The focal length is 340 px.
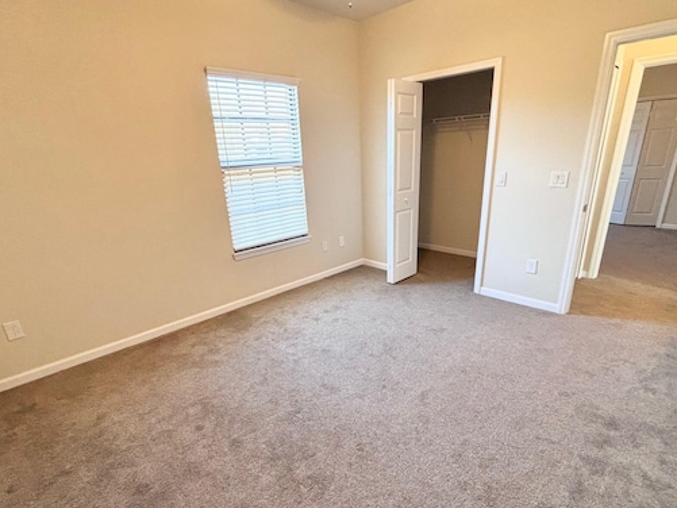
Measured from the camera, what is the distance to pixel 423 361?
231 cm

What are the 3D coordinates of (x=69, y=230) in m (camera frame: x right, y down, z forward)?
(-1.80, -0.14, 2.36)

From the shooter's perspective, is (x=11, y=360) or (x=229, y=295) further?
(x=229, y=295)

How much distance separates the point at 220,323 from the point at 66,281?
3.65 feet

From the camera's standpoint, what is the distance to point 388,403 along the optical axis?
1923 mm

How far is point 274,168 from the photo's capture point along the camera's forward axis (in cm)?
334

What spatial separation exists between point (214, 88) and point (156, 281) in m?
1.62

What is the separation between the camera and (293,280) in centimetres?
373

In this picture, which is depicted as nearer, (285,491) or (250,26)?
(285,491)

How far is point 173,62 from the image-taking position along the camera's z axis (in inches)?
104

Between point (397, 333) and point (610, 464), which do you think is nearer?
point (610, 464)

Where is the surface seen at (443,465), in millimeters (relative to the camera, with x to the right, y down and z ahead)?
(488, 982, 1507)

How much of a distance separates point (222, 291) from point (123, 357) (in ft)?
3.03

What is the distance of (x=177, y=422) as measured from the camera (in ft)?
6.16

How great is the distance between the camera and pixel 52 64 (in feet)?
7.22

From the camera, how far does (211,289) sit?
3104 mm

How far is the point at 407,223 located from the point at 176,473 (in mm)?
3040

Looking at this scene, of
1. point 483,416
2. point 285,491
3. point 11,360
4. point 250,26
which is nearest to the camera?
point 285,491

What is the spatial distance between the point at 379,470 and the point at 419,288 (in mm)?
2311

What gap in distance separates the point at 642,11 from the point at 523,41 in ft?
2.34

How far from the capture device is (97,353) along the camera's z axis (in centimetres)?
256

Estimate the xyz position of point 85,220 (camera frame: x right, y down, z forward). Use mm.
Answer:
(-1723, -212, 2414)

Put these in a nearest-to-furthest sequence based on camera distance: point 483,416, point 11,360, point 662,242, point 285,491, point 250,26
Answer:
point 285,491, point 483,416, point 11,360, point 250,26, point 662,242
